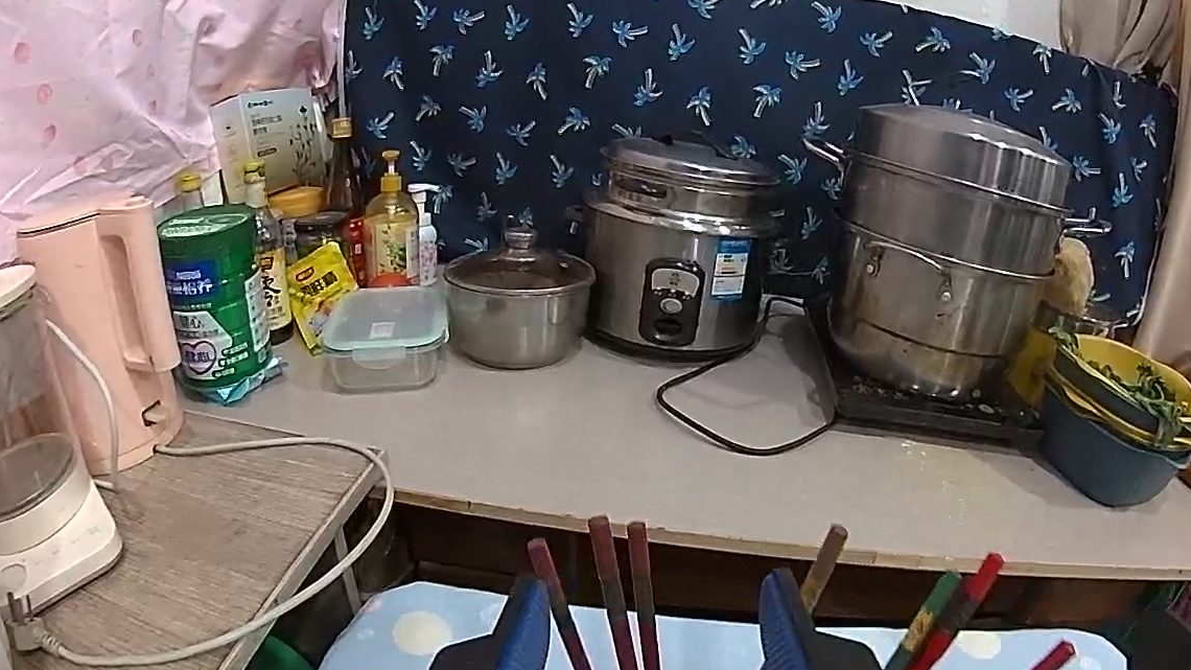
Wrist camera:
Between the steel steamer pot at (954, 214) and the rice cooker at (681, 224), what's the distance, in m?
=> Around 0.311 m, point to point.
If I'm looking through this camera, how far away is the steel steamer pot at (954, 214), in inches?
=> The camera is 23.6 in from the steel steamer pot at (954, 214).
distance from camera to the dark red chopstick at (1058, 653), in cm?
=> I'd say 19.0 cm.
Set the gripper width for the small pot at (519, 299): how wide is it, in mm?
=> 173 mm wide.
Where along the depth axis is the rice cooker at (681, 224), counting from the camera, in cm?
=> Its depth is about 72.7 cm.
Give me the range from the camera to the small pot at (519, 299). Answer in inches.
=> Close to 28.4 in.
